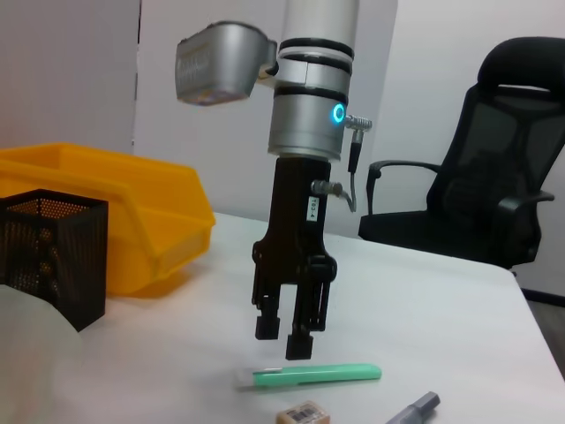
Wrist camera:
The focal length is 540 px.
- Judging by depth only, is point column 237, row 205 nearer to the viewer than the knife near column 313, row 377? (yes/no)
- no
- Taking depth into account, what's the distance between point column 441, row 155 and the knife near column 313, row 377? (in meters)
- It comes to 2.113 m.
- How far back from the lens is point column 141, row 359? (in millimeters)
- Approximately 439 mm.
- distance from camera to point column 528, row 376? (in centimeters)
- About 48.7 cm.
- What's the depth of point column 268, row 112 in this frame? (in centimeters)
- Roughly 86.4 cm from the viewpoint.
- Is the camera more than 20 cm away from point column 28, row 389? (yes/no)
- yes
